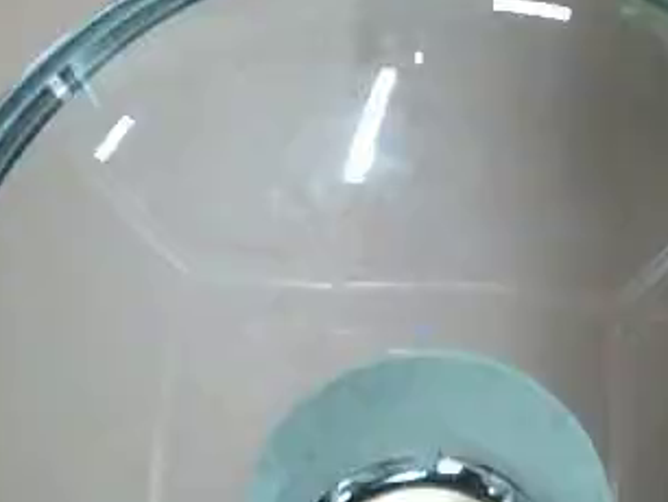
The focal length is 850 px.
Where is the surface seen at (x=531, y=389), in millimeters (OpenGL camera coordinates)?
(37, -26, -153)

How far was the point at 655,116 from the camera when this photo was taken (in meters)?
0.357

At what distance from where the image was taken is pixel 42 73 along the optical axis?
191 mm

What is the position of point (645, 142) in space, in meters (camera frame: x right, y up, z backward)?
(0.138, 0.048, -0.361)

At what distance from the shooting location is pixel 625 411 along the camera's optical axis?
0.406 m

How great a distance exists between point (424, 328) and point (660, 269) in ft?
0.379

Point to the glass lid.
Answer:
(435, 186)

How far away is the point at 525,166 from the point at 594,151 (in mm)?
32

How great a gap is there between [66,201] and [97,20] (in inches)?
2.90

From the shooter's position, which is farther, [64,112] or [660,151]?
[660,151]

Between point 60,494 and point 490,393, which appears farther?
point 60,494

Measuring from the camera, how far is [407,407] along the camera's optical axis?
0.150 meters

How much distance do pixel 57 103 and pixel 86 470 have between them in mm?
271

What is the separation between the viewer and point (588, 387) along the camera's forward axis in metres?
0.409

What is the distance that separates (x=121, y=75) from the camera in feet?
0.754

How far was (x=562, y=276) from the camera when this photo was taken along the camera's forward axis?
395 millimetres

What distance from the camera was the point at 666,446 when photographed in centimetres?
39.9
